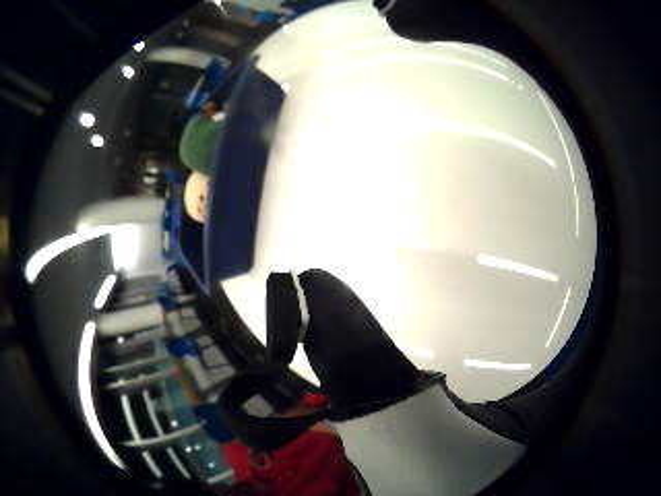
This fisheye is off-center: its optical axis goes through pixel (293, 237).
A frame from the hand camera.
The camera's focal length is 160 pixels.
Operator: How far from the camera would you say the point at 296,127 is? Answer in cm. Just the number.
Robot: 22.9
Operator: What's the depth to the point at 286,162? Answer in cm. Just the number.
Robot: 24.4
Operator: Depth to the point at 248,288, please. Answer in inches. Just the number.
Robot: 12.7
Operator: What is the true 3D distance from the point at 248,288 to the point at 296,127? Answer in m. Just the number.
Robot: 0.319
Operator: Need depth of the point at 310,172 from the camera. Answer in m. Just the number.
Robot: 0.209
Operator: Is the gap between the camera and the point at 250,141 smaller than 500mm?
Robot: Yes.
